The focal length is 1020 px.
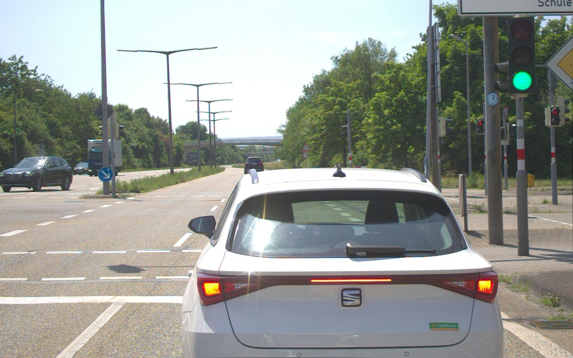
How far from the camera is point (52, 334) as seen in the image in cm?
873

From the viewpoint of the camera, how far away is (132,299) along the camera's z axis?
1093cm

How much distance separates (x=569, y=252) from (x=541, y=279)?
4.37m

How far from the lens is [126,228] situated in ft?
71.1

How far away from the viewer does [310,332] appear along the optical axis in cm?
475

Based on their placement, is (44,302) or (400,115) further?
(400,115)

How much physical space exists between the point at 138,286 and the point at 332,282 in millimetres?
7601

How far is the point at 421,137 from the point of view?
6398 centimetres

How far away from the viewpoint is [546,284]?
11339 millimetres

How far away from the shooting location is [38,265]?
1437 cm

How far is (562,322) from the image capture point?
9385 millimetres

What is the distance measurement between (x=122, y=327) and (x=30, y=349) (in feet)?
4.41

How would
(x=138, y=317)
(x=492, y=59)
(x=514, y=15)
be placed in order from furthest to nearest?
(x=492, y=59)
(x=514, y=15)
(x=138, y=317)

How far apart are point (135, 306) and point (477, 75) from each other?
41.9 metres

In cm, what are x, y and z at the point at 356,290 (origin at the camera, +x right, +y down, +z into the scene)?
(34, 54, 478)

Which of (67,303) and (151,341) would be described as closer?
(151,341)

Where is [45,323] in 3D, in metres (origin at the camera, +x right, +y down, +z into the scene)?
(-2.18, 1.34, 9.32)

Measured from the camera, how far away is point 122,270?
45.1 feet

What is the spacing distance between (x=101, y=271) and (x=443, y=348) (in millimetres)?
9544

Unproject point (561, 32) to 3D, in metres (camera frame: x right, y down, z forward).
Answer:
(18.39, -9.41, 67.85)

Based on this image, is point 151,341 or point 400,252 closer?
point 400,252

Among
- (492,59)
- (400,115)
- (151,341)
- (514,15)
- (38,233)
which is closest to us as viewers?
(151,341)

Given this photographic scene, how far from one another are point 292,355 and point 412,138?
60.3 metres
